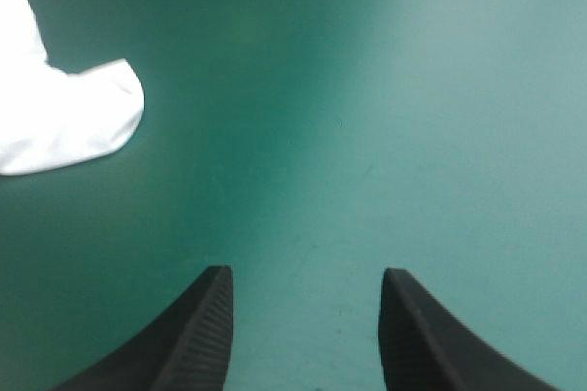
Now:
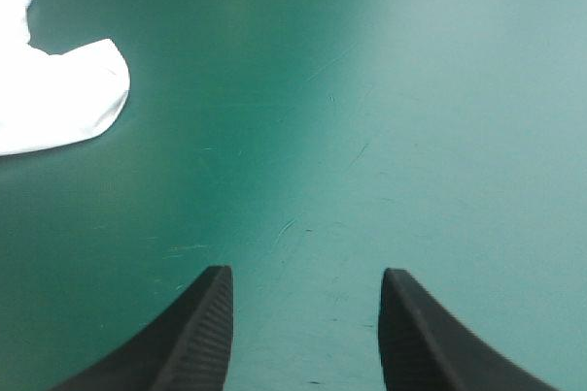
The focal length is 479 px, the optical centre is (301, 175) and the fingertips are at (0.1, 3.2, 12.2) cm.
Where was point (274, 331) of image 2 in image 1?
[280, 340]
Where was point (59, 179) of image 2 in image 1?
[78, 192]
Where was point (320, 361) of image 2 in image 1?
[324, 369]
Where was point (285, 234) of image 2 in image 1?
[292, 249]
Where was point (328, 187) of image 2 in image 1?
[334, 206]
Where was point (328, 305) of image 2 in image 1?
[333, 317]
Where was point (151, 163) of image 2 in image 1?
[164, 177]
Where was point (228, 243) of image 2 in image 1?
[237, 255]
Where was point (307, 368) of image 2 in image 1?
[311, 375]
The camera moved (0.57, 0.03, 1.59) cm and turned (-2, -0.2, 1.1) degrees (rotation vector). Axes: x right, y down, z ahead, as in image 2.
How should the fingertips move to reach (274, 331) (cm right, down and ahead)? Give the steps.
Same point in image 1: (280, 340)
Lens distortion: small
Corrected for the turn = (280, 340) rotated by (2, 0.2, -1.1) degrees = (285, 322)
Shift in x = 285 - 274 = 11 px
Pixels from centre = 285 - 301 = -16 px
Depth = (focal length × move right - pixels from centre × move ahead) / shift = (479 × 0.57 - (-16) × 1.59) / 11 = (273.03 - (-25.44)) / 11 = 298.47 / 11 = 27.1 cm
Right of the camera = (x - centre x) × depth / focal length = (274 - 301) × 27.1 / 479 = -1.5 cm
Down from the camera = (y - centre y) × depth / focal length = (331 - 175) × 27.1 / 479 = 8.8 cm
Offset = (right, down, depth) - fingertips = (-1.5, 8.8, 27.1) - (0.1, 3.2, 12.2) = (-1.6, 5.6, 14.9) cm
Would the fingertips close on that exact spot? no
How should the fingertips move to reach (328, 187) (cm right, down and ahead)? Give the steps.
Same point in image 1: (334, 206)
Lens distortion: small
Corrected for the turn = (334, 206) rotated by (2, 0.2, -1.1) degrees = (336, 189)
Shift in x = 336 - 328 = 8 px, too small to triangulate
Estimated depth ≈ 32.0 cm
Right of the camera = (x - centre x) × depth / focal length = (328 - 301) × 32.0 / 479 = 1.8 cm
Down from the camera = (y - centre y) × depth / focal length = (187 - 175) × 32.0 / 479 = 0.8 cm
Offset = (right, down, depth) - fingertips = (1.8, 0.8, 32.0) - (0.1, 3.2, 12.2) = (1.7, -2.4, 19.8) cm
Would the fingertips close on that exact spot? no
